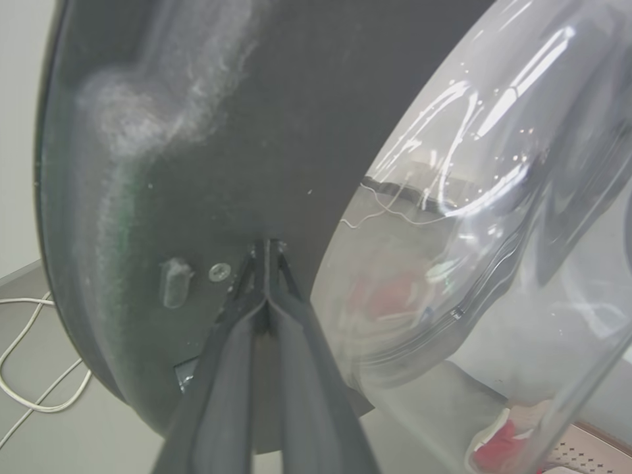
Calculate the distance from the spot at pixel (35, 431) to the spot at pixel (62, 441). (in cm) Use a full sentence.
The vector from the spot at pixel (35, 431) to the spot at pixel (62, 441) has a length of 5.8 cm.

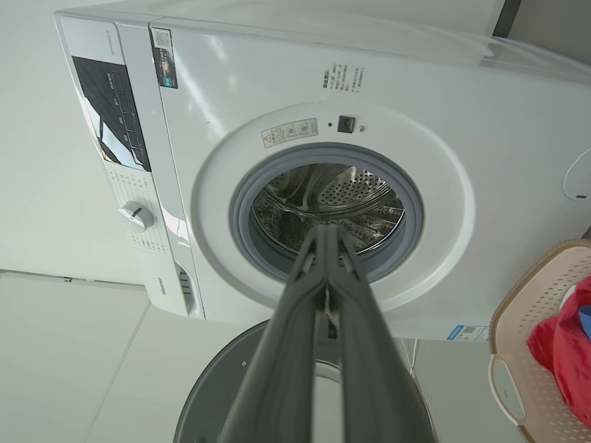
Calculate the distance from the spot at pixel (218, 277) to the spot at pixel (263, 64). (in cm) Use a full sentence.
The vector from the spot at pixel (218, 277) to the spot at pixel (263, 64) has a length of 40.9 cm.

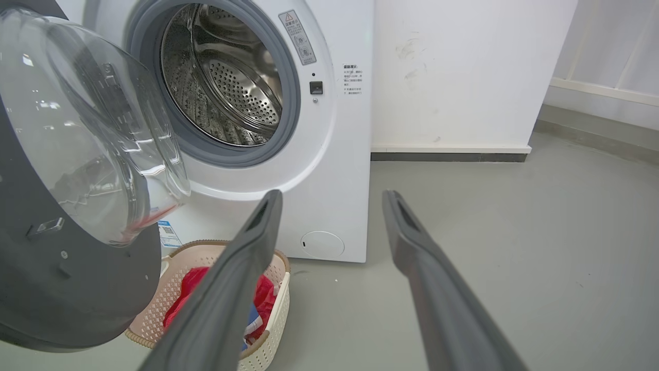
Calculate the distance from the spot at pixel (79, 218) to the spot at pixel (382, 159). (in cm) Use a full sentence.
The vector from the spot at pixel (79, 218) to the spot at pixel (382, 159) has a length of 105.2 cm.

